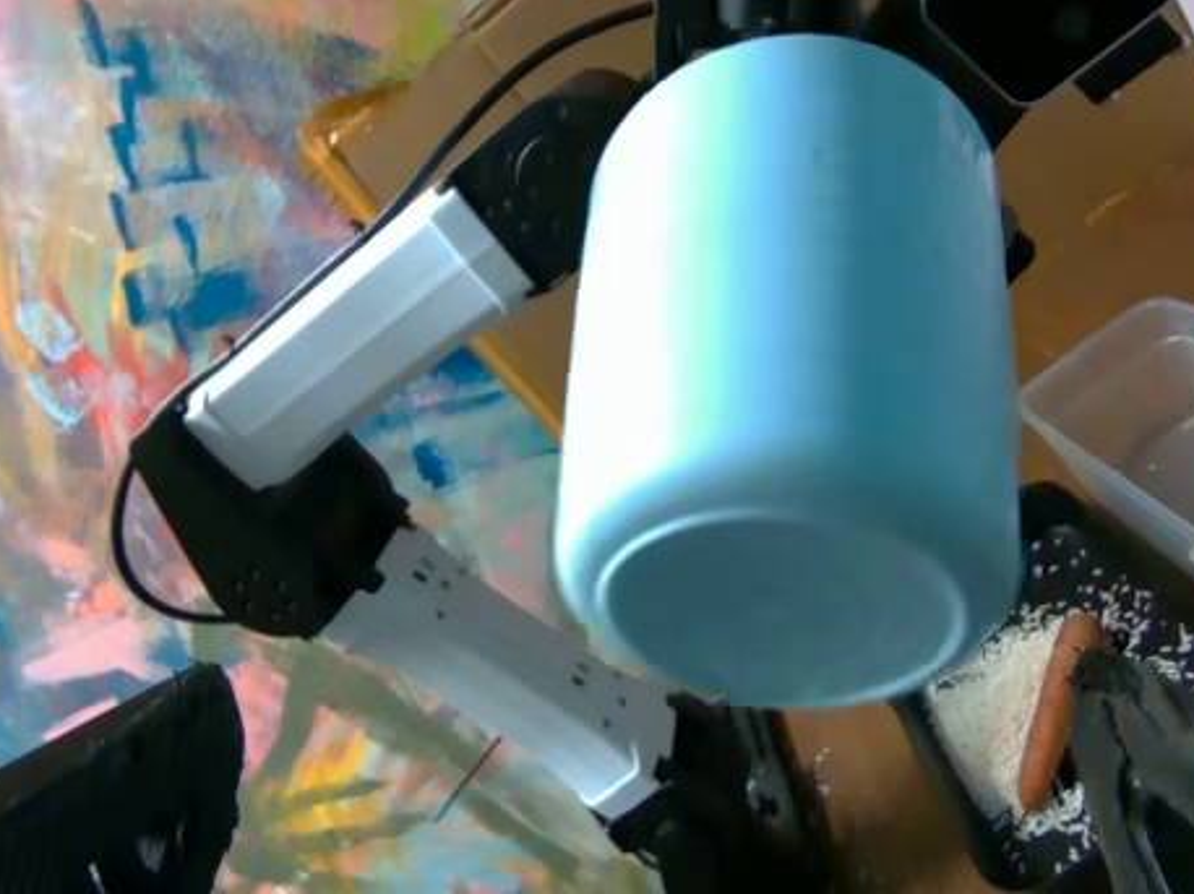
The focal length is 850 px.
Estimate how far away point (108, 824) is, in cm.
7.7
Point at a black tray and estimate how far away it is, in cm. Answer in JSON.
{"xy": [1083, 559], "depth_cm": 59.6}
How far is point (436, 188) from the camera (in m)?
0.317
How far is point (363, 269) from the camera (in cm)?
33.9
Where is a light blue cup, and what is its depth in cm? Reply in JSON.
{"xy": [788, 527], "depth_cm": 8.6}
